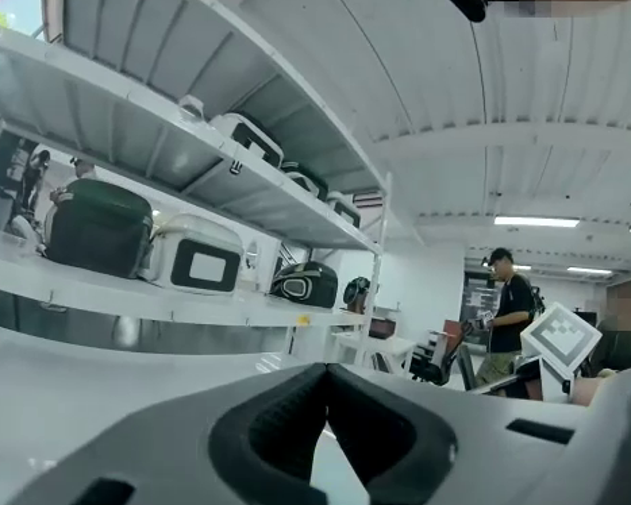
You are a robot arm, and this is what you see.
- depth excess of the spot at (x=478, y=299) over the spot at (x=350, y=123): 9.9 ft
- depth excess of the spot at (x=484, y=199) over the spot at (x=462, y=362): 6.1 ft
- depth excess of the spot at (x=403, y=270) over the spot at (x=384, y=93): 10.3 ft
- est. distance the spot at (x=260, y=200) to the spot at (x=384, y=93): 5.5 ft
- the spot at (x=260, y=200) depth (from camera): 2.7 ft
